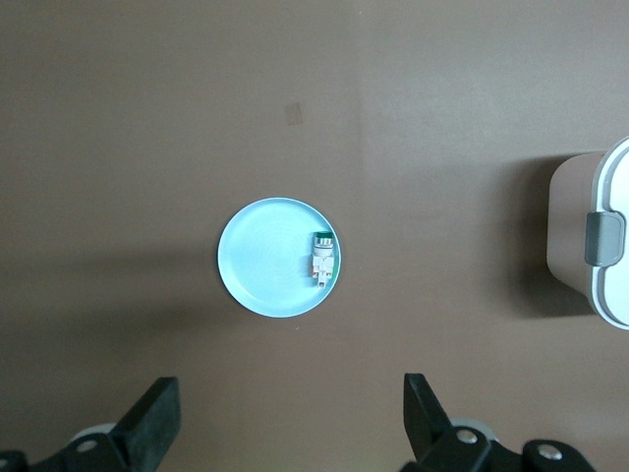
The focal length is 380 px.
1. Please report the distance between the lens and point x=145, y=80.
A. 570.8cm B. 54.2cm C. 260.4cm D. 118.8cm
B. 54.2cm
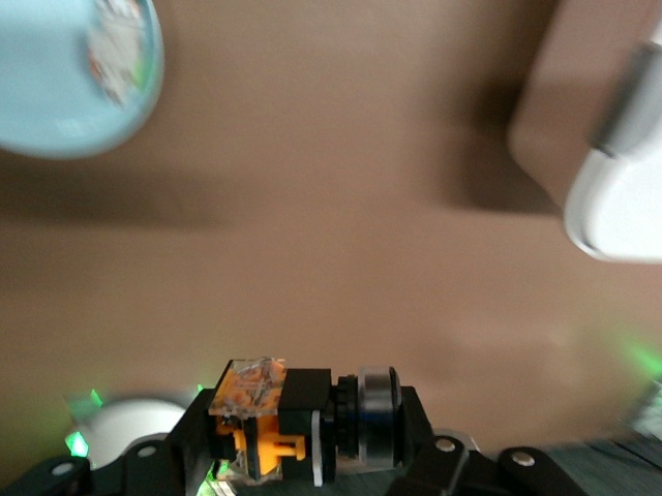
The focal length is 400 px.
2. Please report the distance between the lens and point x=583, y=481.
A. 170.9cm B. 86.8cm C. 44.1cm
B. 86.8cm
